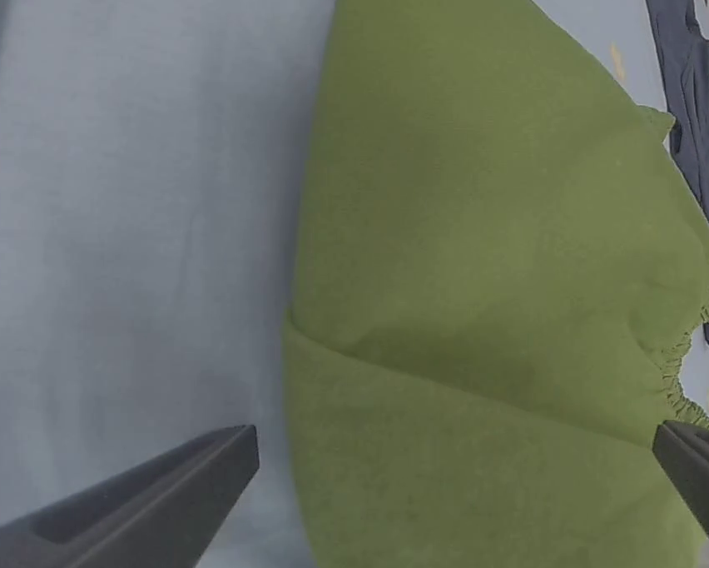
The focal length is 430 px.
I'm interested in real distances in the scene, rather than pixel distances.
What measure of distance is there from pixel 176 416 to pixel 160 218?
4.4cm

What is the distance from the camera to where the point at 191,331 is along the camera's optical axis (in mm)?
99

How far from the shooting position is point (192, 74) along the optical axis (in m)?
0.096

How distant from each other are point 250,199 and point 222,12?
50mm

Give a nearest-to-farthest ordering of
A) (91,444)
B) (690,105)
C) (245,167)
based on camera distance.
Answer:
(91,444) < (245,167) < (690,105)

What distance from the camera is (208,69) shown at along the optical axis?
0.323 feet

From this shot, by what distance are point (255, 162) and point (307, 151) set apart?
0.016m

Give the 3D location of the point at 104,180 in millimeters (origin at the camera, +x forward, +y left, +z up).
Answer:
(87, 55, 20)

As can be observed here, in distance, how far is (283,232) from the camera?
112 mm

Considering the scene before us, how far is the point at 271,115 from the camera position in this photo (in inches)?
4.30

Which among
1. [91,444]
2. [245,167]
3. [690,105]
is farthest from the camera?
[690,105]

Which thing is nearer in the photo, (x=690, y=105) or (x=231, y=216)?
(x=231, y=216)

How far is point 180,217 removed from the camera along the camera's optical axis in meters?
0.097

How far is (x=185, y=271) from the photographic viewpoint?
9.8cm

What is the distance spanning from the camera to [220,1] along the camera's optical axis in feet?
0.322

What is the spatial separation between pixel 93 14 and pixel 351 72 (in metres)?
0.068

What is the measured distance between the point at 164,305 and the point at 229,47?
65mm

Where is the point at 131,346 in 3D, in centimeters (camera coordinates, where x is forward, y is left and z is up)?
(9.2, 4.8, -1.4)

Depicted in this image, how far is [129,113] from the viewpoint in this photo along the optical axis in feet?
0.292

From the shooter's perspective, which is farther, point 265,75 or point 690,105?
point 690,105

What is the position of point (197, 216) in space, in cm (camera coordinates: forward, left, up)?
(10.0, 3.7, 1.5)

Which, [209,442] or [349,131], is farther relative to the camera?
[349,131]
